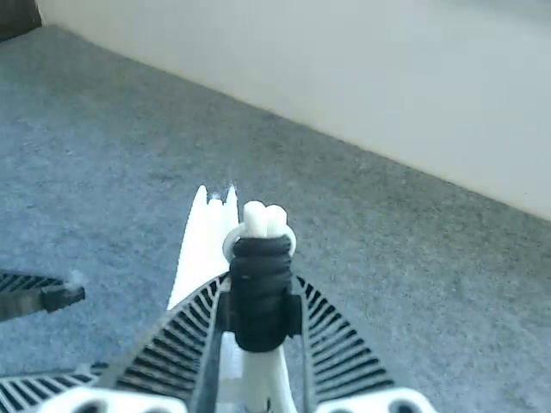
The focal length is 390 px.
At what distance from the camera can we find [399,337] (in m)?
0.362

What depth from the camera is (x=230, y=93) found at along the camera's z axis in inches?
23.35

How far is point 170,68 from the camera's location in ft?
2.008

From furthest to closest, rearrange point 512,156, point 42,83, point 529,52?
point 42,83 > point 512,156 > point 529,52

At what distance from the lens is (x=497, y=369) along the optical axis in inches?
14.03

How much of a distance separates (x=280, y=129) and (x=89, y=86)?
10.98 inches

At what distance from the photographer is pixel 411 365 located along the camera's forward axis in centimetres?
34.6

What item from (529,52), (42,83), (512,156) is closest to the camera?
(529,52)

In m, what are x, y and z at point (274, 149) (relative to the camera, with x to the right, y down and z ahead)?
(-0.016, -0.077, 0.517)

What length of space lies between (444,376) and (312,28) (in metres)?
0.413

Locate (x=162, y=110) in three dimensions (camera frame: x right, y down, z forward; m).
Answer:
(-0.172, -0.134, 0.540)

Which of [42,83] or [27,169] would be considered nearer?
[27,169]

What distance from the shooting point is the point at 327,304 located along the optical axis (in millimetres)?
103

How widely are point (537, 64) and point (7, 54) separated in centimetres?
70.9

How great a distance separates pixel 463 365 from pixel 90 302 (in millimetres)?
340

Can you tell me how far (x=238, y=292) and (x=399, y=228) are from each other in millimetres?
368

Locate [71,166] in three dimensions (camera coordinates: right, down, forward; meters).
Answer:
(-0.246, -0.046, 0.447)

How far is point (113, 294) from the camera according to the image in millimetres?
353

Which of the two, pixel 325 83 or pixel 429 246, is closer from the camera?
pixel 429 246

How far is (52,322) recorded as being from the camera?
0.330 metres

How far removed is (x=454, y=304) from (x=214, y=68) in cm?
46.9

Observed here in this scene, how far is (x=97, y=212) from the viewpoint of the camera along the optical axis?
1.344ft

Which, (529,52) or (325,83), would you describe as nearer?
(529,52)
